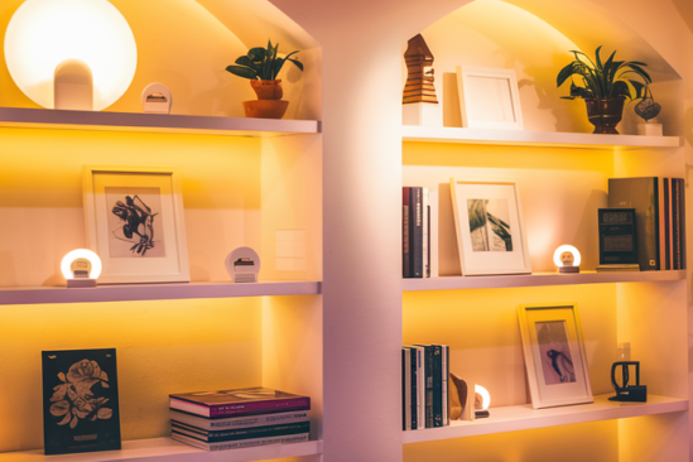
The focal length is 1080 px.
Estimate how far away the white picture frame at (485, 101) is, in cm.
465.0
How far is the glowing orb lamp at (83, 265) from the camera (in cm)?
350.4
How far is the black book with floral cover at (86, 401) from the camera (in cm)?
356.8
